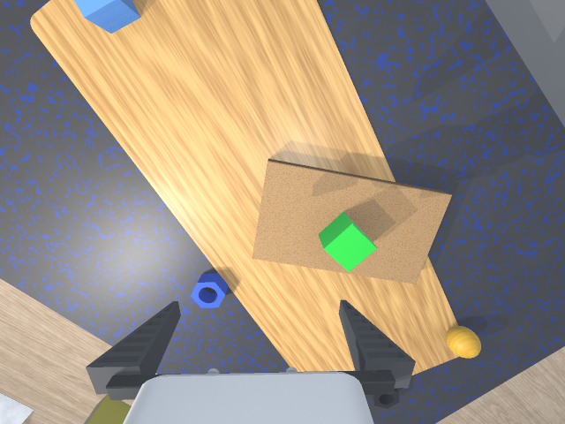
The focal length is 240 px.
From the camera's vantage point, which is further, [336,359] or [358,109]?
[336,359]

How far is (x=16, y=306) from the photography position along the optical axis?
4.082 ft

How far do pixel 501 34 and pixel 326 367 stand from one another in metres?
0.465

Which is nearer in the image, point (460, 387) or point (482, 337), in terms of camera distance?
point (482, 337)

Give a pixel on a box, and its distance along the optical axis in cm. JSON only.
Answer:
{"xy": [365, 201], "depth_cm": 26.6}

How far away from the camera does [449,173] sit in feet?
0.928

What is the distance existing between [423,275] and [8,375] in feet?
7.396

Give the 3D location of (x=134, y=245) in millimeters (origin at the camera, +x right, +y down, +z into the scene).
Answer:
(-190, 43, 307)

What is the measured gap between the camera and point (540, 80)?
1.769ft

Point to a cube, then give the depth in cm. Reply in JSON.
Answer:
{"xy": [346, 242], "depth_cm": 23.8}

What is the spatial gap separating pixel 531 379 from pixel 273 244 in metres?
2.134

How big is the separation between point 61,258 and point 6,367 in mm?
1870

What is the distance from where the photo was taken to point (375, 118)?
263 mm

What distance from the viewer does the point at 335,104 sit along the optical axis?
0.257 meters

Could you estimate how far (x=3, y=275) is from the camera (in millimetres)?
319

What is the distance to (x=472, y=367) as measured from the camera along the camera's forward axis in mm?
378

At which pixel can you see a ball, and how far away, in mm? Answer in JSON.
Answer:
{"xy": [463, 342], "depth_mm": 319}

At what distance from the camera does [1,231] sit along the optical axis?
300mm

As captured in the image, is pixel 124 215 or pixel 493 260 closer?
pixel 124 215

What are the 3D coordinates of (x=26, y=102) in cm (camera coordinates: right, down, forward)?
(-27.3, -11.7, 25.5)

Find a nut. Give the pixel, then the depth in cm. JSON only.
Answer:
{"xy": [208, 297], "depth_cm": 32.0}
